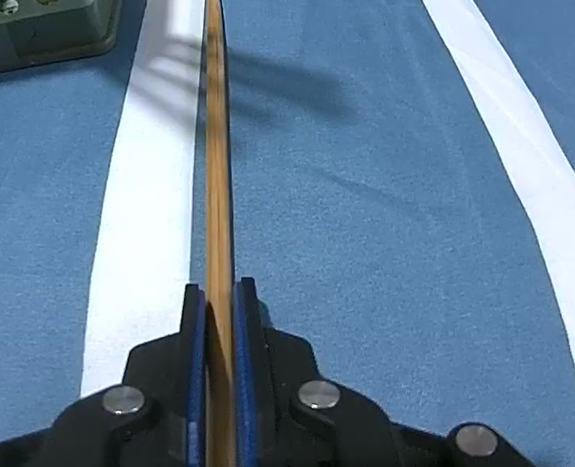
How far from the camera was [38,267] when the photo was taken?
137mm

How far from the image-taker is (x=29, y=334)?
126mm

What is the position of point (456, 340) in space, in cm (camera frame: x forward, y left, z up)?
(12.7, -4.5, -2.9)

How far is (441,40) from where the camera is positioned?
198 mm

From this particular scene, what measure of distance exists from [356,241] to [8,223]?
108mm

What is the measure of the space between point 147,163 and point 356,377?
9.3 cm

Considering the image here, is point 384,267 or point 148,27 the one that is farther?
point 148,27

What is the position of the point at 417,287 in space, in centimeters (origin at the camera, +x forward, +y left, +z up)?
(13.6, -3.6, -1.5)

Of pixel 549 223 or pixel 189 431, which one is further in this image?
pixel 549 223

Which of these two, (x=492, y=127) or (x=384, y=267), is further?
(x=492, y=127)

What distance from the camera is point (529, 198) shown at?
15.2 centimetres

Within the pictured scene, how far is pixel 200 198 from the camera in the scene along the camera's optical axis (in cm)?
15.2

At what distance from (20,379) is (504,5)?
254mm

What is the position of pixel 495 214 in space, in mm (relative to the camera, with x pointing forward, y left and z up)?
(149, -65, 4)

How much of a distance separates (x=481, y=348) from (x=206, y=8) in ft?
0.585

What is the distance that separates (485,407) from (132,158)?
0.131 m

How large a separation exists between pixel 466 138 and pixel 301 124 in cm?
5.8

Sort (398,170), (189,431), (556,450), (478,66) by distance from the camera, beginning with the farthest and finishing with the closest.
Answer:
(478,66) > (398,170) > (556,450) > (189,431)

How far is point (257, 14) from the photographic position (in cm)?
20.7

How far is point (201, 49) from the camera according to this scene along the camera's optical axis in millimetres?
193

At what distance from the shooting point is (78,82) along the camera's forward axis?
184 millimetres

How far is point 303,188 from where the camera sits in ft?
0.506

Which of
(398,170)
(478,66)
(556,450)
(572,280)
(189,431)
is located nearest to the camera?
(189,431)
